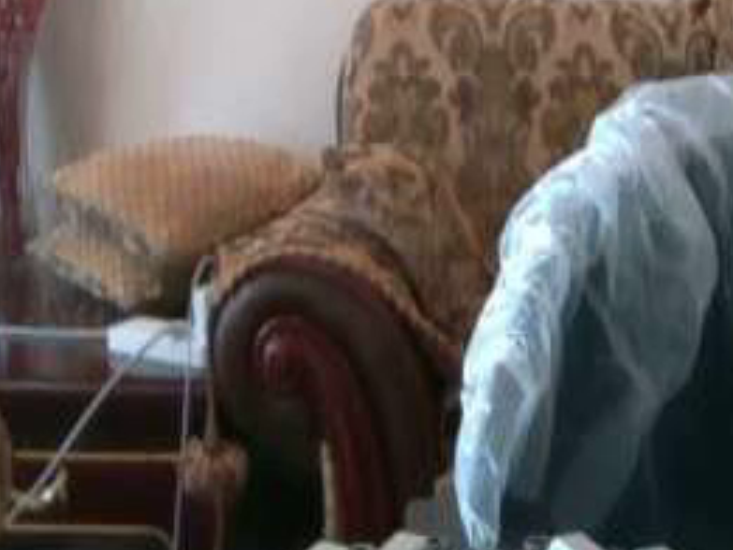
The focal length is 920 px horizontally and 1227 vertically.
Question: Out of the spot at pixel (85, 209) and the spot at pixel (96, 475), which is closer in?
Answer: the spot at pixel (96, 475)

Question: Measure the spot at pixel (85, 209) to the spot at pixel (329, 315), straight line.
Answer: 66 centimetres

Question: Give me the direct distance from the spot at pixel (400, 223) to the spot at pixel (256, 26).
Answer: 87 centimetres

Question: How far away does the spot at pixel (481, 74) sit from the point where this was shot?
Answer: 178 centimetres

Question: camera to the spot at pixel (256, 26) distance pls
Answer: 212 centimetres

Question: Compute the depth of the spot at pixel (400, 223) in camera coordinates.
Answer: 139 centimetres

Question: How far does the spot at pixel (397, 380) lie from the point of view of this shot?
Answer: 127 centimetres

